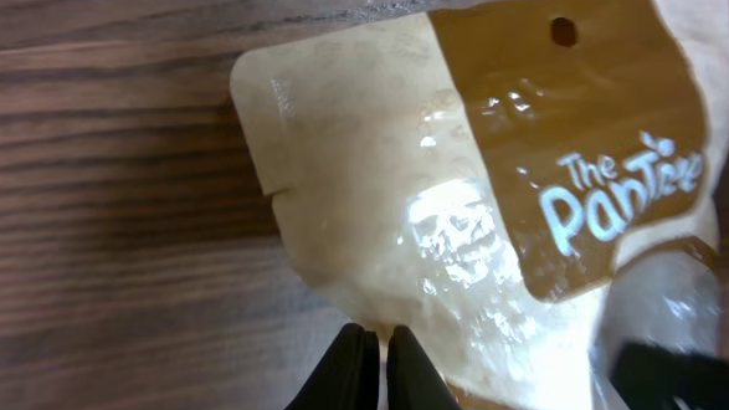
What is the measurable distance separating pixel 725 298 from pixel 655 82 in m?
0.098

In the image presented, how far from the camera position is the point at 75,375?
0.396 feet

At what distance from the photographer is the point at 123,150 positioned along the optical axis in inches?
4.23

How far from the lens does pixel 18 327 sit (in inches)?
4.51

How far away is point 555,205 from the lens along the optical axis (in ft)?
0.396

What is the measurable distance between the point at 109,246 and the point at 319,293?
0.196 feet

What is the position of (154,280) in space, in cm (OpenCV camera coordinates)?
(-6.0, 2.2, 11.7)

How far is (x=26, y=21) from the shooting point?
0.319ft

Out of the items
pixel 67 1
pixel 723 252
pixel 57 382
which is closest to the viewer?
pixel 67 1

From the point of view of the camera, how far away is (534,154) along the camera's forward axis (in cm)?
11.7

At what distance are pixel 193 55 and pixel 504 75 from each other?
0.083 m

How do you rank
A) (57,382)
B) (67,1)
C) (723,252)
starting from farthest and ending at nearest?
(723,252)
(57,382)
(67,1)

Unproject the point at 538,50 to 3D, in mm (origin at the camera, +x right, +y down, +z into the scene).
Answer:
(49, -43, 111)

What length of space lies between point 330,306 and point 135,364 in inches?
2.38

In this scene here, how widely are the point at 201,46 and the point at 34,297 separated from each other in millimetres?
83

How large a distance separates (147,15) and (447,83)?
0.254ft

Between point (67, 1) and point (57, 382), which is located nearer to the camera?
point (67, 1)

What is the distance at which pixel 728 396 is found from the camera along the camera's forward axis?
8.5cm

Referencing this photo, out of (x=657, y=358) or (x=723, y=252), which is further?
(x=723, y=252)

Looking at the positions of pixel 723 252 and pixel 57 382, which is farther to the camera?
pixel 723 252

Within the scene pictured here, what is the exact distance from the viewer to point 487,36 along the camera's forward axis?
108 mm

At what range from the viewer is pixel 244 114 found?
0.107 meters

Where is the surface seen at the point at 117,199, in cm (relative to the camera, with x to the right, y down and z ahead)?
(-6.6, -0.1, 11.0)
